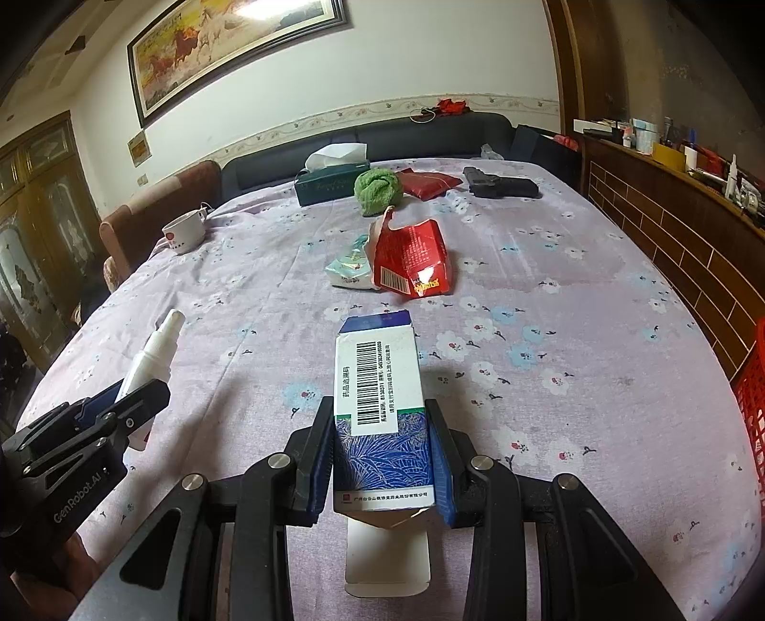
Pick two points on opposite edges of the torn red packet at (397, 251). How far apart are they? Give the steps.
Real size ≈ 7.1 cm
Opposite edges: (368, 243), (450, 266)
Size in pixels = √((450 - 368)² + (266 - 243)²) = 85 px
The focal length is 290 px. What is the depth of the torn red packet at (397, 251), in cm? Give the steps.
Distance = focal length · real size / size in pixels = 290 · 7.1 / 85 = 24.2 cm
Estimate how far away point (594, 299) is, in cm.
19.8
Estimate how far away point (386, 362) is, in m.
0.12
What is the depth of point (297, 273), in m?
0.30
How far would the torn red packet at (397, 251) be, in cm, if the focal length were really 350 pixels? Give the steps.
Distance = focal length · real size / size in pixels = 350 · 7.1 / 85 = 29.2 cm
